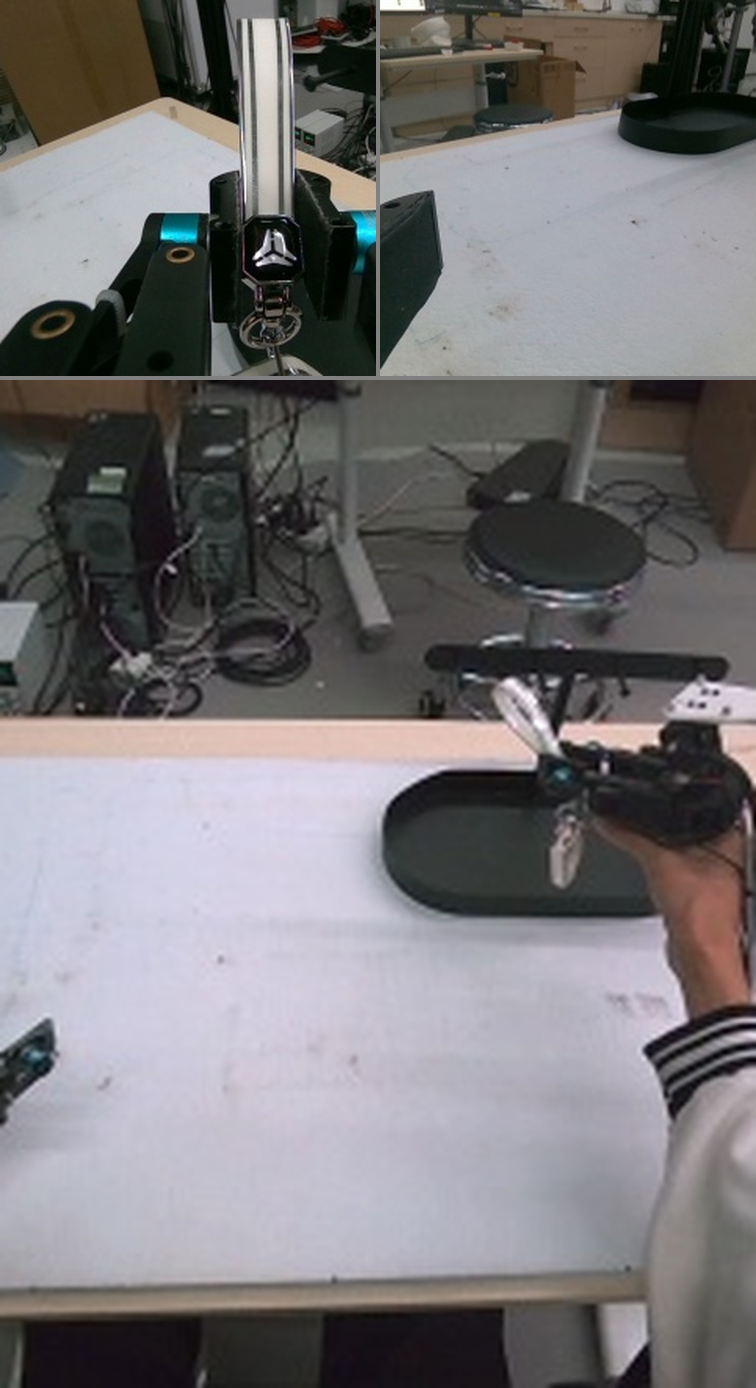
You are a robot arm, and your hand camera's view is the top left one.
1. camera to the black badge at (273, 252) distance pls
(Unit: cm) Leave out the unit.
8.8
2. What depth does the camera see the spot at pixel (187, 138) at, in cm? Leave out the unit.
55.9
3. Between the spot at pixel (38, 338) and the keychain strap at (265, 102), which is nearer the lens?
spot at pixel (38, 338)
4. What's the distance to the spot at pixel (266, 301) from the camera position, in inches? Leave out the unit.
3.5
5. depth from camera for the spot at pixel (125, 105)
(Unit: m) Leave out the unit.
2.082
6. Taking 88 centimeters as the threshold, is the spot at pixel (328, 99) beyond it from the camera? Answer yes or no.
Yes.
